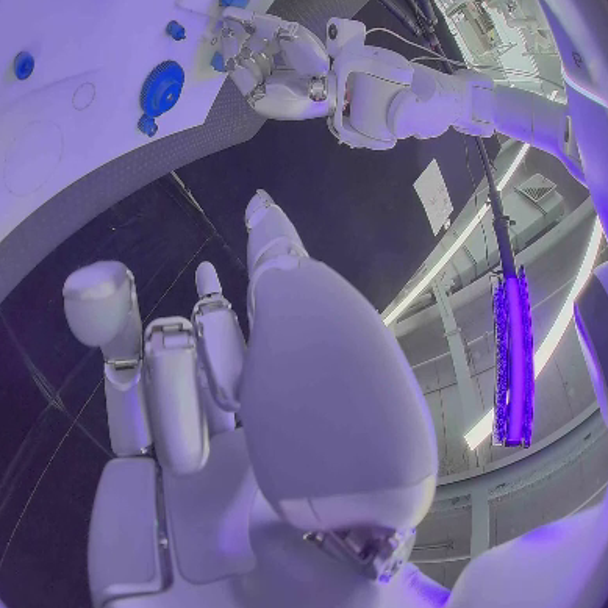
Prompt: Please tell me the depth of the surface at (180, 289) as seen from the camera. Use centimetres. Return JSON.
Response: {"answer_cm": 77.5}

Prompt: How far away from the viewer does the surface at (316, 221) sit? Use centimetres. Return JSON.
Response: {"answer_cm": 103.3}

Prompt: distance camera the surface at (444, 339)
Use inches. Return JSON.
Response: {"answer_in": 96.0}

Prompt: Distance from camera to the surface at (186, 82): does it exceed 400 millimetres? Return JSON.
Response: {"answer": false}

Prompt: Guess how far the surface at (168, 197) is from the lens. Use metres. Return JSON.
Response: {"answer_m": 0.761}

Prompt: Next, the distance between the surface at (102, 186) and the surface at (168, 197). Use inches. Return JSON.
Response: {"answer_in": 27.5}

